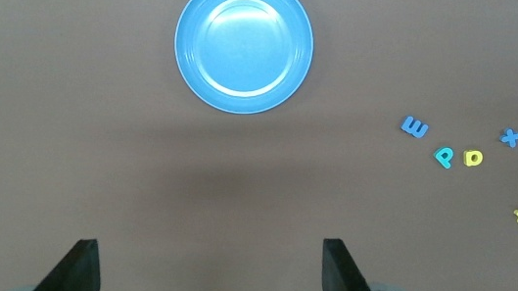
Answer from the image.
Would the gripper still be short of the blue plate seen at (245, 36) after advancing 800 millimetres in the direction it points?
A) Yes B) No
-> B)
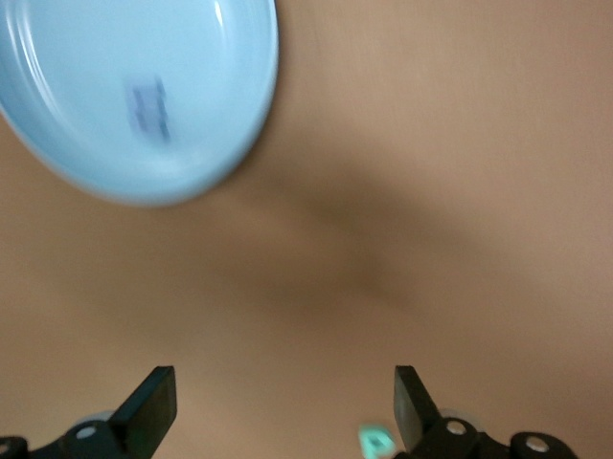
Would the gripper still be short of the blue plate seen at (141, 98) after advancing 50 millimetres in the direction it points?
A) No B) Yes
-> B)
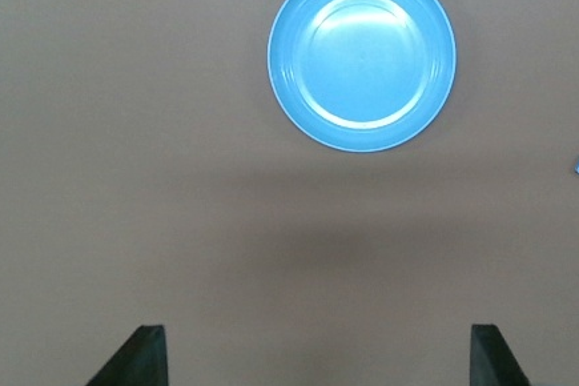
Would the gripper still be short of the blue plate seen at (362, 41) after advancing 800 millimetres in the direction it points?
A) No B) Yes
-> A)
